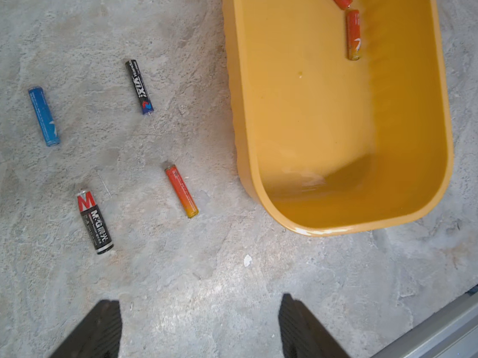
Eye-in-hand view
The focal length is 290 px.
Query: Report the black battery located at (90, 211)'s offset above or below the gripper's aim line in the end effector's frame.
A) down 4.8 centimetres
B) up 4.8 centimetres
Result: A
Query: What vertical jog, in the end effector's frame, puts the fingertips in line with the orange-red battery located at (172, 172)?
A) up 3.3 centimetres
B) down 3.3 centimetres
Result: B
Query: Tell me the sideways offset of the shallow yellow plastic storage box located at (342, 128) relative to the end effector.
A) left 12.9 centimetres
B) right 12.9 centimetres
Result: B
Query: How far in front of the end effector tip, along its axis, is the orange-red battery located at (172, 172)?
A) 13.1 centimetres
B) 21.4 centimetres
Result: A
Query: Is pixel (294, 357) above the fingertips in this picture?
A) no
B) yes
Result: A
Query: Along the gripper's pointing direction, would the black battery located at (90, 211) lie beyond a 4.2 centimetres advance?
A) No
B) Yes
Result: B
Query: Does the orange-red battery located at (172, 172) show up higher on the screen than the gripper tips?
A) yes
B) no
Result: A
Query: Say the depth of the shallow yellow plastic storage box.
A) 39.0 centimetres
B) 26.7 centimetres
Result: B
